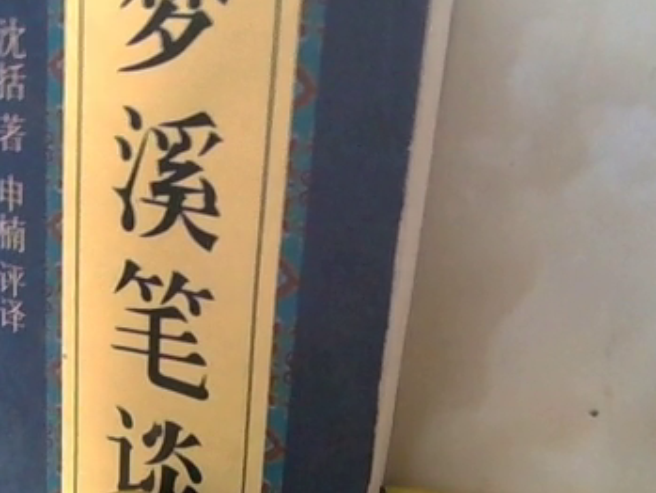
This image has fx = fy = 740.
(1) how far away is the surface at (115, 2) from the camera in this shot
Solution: It's about 8.0cm away.
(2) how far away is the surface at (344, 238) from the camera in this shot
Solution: It's about 7.7cm away.
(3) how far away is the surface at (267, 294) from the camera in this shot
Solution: It's about 8.1cm away.
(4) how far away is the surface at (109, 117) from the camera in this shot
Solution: It's about 8.3cm away.
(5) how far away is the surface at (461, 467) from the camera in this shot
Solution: It's about 9.0cm away.
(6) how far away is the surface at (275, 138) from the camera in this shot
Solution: It's about 7.7cm away.
